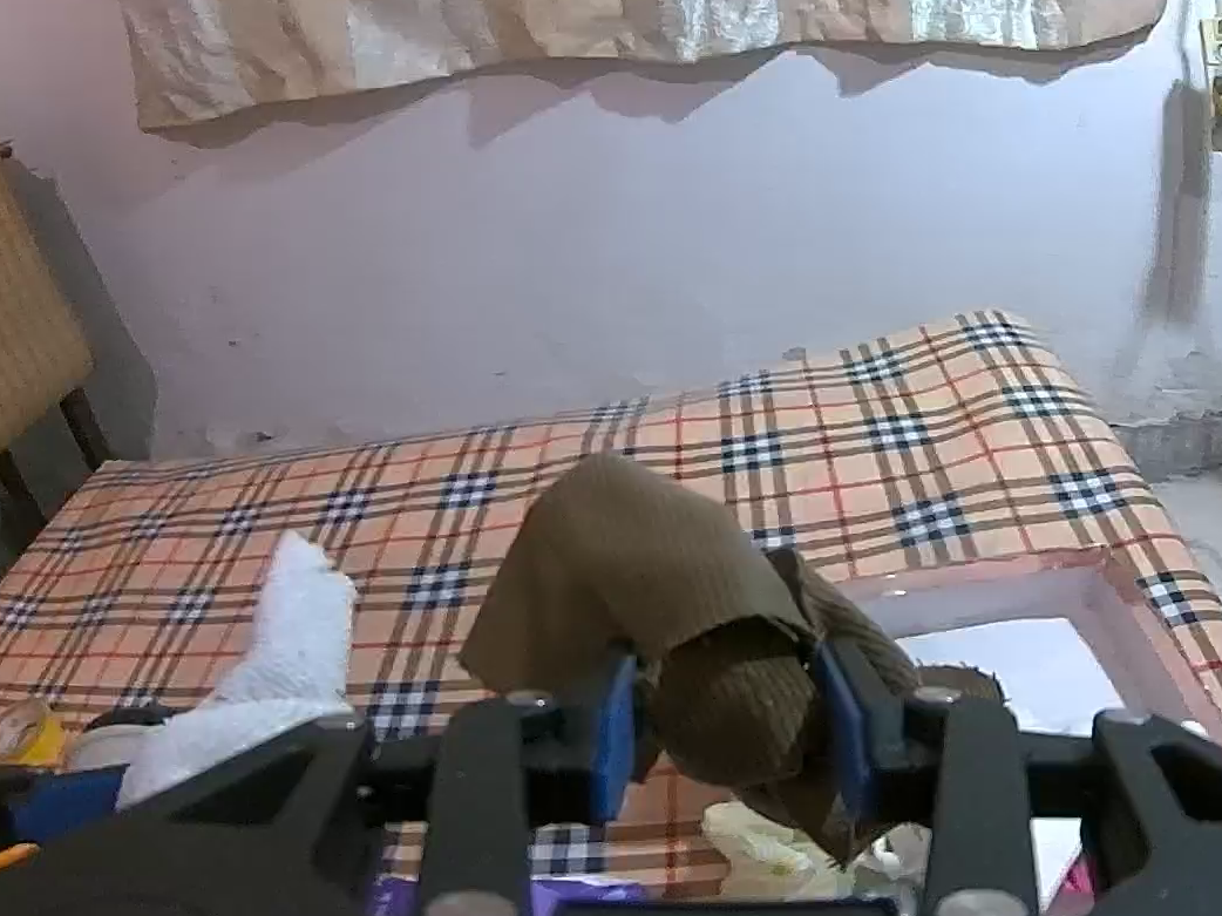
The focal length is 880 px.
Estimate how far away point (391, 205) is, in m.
1.04
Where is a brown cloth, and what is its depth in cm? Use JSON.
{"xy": [619, 557], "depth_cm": 14.5}
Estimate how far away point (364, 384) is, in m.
1.19
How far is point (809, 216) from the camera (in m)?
1.04
